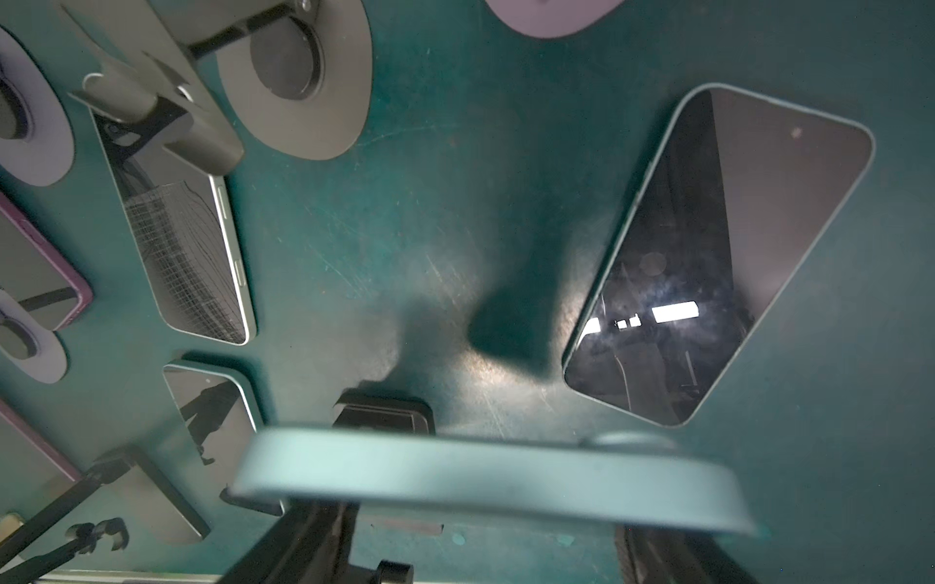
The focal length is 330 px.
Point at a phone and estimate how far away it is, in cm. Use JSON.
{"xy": [757, 167], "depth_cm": 13.4}
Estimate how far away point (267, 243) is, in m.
0.20
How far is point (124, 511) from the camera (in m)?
0.35
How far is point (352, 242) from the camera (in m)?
0.19
